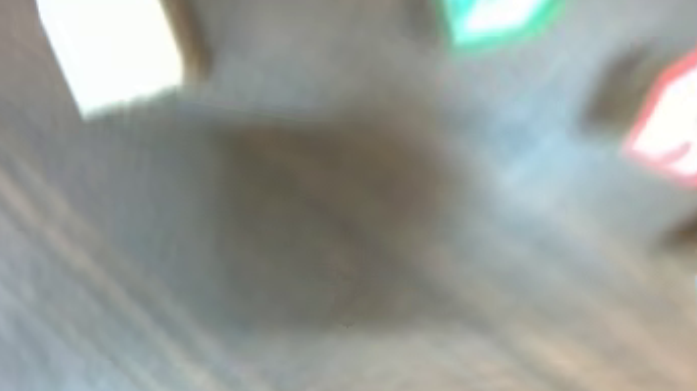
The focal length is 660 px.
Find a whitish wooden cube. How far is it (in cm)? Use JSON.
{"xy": [114, 27], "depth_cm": 17.2}
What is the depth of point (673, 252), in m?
0.23
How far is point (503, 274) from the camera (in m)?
0.23
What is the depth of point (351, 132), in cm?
21.4
